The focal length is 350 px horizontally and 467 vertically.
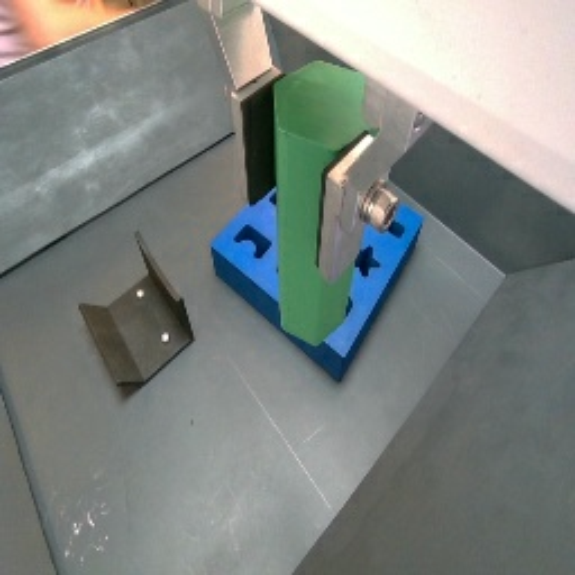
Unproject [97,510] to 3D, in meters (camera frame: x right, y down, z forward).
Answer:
(-0.206, 0.188, 0.389)

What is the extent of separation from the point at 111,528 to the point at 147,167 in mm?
451

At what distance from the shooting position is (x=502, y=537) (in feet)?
0.85

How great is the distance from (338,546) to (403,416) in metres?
0.15

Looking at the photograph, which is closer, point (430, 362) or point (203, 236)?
point (430, 362)

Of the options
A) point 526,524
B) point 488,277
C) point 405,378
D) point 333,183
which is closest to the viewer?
point 333,183

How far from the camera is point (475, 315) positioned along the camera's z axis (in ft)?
1.65

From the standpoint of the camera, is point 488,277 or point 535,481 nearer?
point 535,481

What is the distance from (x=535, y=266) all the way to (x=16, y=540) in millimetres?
688

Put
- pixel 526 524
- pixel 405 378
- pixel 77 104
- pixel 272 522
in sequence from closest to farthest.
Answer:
pixel 526 524 → pixel 272 522 → pixel 405 378 → pixel 77 104

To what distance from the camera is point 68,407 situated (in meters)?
0.45

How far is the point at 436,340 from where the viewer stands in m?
0.49

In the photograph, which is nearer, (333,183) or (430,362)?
(333,183)

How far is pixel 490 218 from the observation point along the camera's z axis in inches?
20.94

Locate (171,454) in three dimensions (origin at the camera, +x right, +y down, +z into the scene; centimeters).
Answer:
(-13.1, 15.1, 41.8)

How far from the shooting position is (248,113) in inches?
4.99

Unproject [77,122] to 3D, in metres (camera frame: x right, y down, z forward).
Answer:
(-0.347, -0.211, 0.592)

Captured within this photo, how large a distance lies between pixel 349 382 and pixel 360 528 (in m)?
0.14

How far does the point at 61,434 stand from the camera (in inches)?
16.94

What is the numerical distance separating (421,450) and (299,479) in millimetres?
137

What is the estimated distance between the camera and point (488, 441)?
33.1 centimetres

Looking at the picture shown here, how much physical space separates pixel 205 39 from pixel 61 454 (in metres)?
0.60

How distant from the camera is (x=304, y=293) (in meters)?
0.17
